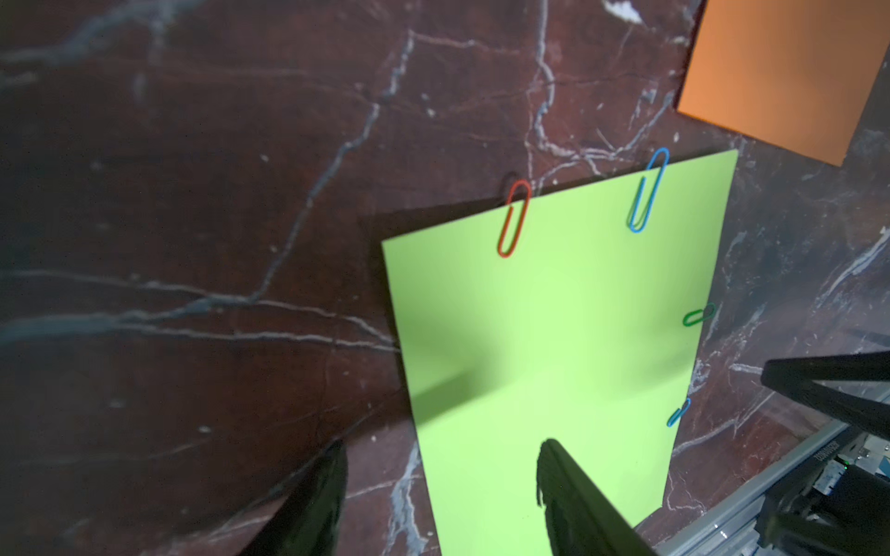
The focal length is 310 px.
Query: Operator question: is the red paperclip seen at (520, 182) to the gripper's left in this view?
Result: No
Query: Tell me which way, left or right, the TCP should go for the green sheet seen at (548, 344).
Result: It's right for the green sheet seen at (548, 344).
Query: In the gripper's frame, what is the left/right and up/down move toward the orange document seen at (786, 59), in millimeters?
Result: It's 138 mm right and 105 mm up in the gripper's frame.
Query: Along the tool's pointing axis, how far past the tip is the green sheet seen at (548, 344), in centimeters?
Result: Approx. 3 cm.
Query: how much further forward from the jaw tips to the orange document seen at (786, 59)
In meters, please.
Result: 0.09 m or so.
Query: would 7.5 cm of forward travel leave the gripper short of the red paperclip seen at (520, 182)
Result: No
